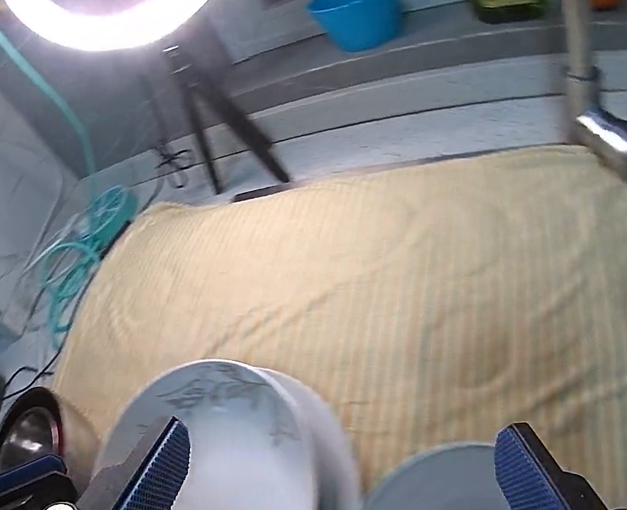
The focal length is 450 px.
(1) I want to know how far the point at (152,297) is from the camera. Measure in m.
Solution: 0.457m
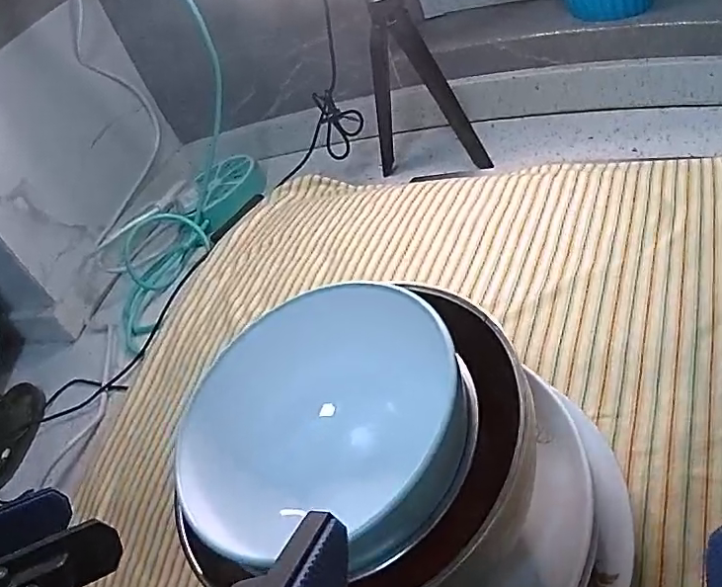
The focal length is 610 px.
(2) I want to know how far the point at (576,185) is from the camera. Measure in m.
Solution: 0.425m
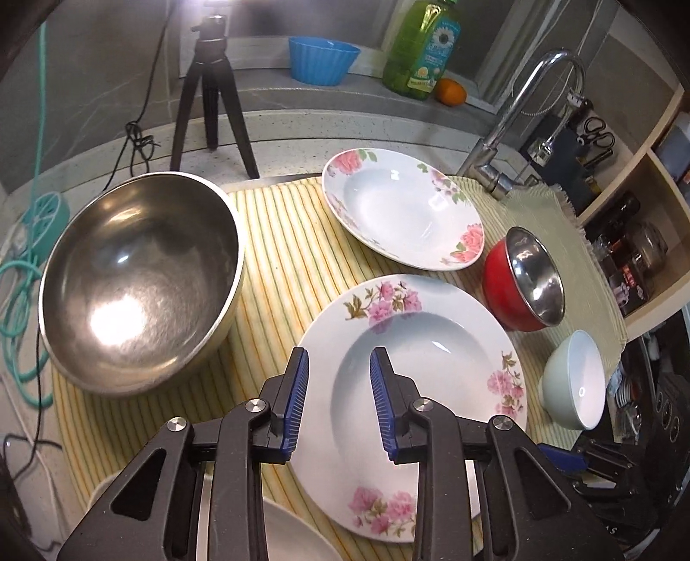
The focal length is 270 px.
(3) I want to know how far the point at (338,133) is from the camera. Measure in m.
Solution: 0.384m
